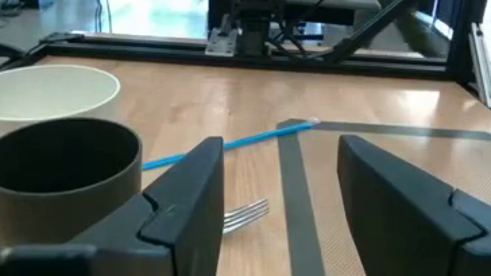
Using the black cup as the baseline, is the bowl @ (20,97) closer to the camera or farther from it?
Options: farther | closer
farther
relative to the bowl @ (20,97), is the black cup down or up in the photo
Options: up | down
down
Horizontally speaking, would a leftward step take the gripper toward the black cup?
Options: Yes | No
Yes
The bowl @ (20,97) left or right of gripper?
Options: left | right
left
